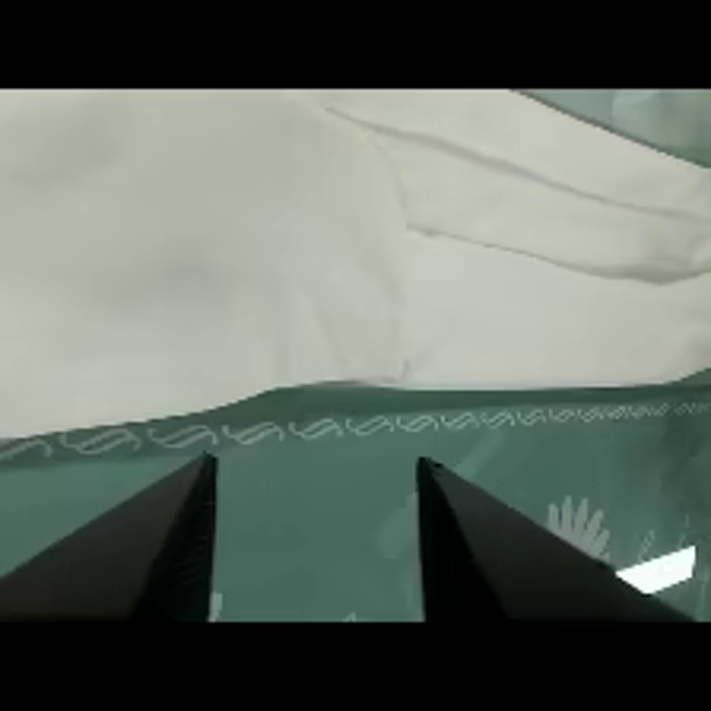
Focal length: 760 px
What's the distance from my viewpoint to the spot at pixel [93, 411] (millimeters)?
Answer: about 280 mm
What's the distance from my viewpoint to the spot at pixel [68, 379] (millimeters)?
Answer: about 273 mm
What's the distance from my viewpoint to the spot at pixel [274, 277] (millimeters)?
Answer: about 329 mm
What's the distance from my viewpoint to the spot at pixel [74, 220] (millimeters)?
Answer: about 270 mm
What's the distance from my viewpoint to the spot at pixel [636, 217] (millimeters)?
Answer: about 524 mm
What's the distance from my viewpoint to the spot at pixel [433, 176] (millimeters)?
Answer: about 389 mm
